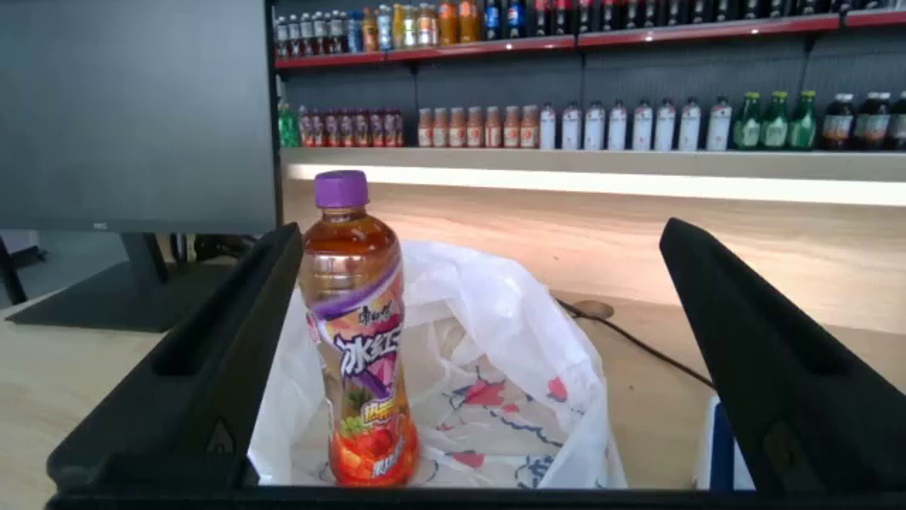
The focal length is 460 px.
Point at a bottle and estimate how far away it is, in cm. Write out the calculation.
Location: (350, 271)
Endpoints: (311, 333), (401, 325)
Size in pixels = √((401 - 311)² + (333 - 325)²) = 90 px
Actual size ≈ 5.6 cm
Distance from the camera = focal length × actual size / size in pixels = 460 × 5.6 / 90 = 28.6 cm
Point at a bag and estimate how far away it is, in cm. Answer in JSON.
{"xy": [501, 361], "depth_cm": 43.4}
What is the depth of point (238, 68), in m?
0.542
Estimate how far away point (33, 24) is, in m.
0.565
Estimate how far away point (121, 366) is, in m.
0.504
